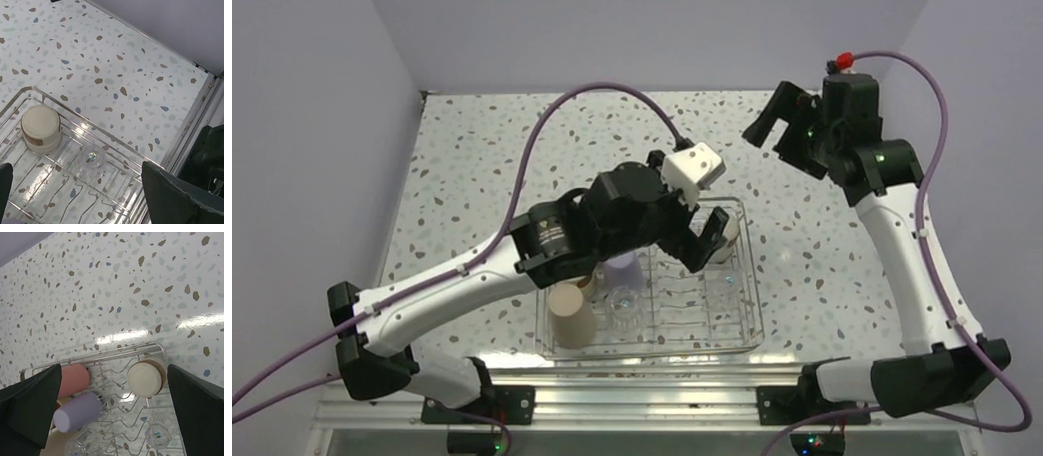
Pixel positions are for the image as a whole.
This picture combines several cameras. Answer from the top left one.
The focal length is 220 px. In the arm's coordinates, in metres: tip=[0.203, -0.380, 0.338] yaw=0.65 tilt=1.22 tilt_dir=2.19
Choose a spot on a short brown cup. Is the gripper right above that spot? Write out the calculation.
Short brown cup: at (41, 128)
Going straight down, the gripper lands at: (72, 199)
Offset right in the picture ~ -0.057 m
Offset up in the picture ~ 0.107 m
Picture right, in the arm's axes = (cos(yaw), sin(yaw)) = (cos(0.65), sin(0.65)) = (0.796, 0.605)
Picture up, in the arm's axes = (-sin(yaw), cos(yaw)) = (-0.605, 0.796)
Move = offset right * picture right + offset up * picture up = -0.057 * (0.796, 0.605) + 0.107 * (-0.605, 0.796) = (-0.110, 0.051) m
Target = tip + move = (0.203, -0.380) + (-0.110, 0.051) = (0.093, -0.329) m
Distance to move = sqrt((-0.110)**2 + 0.051**2) = 0.121 m
Lined up (within 0.02 m)? 0.121 >= 0.02, so no
